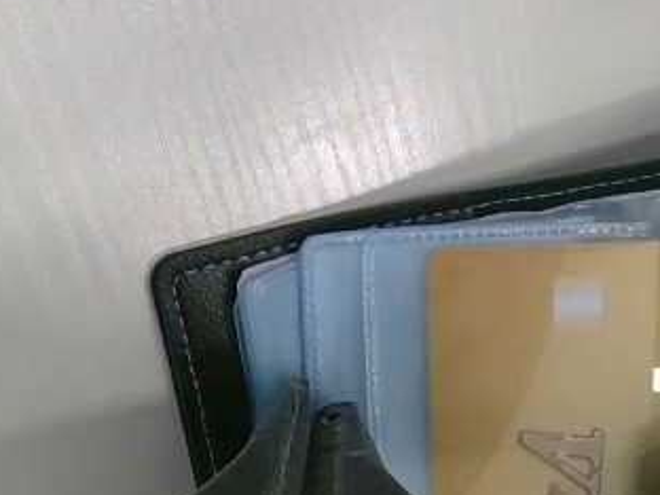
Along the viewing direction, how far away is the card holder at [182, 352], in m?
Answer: 0.139 m.
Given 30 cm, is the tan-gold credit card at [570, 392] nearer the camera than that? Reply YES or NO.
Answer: YES.
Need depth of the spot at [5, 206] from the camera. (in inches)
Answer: 4.9 in.
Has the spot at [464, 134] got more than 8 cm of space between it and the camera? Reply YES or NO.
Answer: YES.
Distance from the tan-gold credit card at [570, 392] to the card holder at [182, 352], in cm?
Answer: 6.7 cm.
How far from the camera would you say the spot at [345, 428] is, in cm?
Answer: 12.3 cm.
